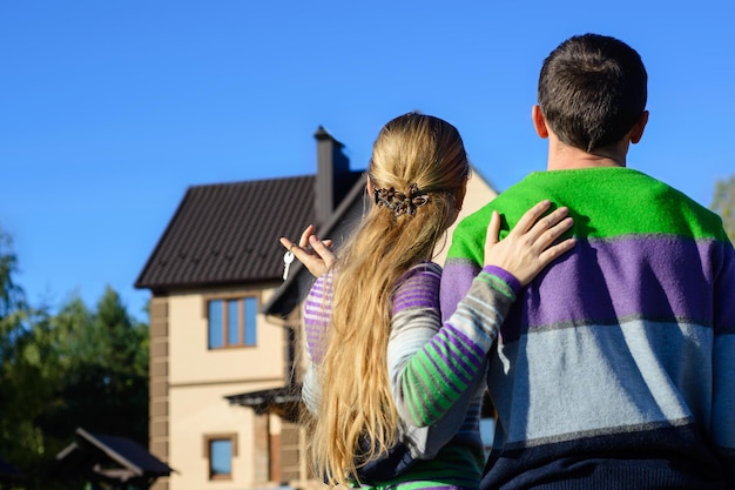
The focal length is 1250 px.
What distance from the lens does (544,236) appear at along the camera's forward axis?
2.88 meters

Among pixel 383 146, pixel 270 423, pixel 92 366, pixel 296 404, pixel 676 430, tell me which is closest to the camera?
pixel 676 430

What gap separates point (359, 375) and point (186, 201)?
3190cm

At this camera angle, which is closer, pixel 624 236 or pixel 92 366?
pixel 624 236

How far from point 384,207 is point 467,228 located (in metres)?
0.48

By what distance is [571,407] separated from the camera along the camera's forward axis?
2.77 m

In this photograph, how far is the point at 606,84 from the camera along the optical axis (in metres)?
2.98

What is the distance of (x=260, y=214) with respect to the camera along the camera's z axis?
32938 mm

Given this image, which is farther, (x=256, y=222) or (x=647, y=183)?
(x=256, y=222)

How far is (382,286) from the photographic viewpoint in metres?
3.23

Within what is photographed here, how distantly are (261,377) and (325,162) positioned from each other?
5.64 metres

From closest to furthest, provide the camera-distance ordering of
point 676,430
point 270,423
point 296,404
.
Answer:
point 676,430 → point 296,404 → point 270,423

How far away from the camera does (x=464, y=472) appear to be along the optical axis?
3.22 meters

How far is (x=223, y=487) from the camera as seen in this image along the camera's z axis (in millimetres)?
29984

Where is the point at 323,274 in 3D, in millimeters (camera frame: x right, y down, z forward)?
(-127, 85, 3605)

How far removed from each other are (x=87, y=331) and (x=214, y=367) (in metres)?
35.2

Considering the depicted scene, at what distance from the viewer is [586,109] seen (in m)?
2.99

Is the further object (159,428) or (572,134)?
(159,428)

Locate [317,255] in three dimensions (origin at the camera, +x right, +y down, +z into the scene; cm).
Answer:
(-15, 3, 378)

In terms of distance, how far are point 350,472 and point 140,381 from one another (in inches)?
2072

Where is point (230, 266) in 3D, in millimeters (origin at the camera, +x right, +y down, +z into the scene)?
(-3423, 529, 31312)

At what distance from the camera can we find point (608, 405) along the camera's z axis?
2742 millimetres

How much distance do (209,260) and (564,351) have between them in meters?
29.4
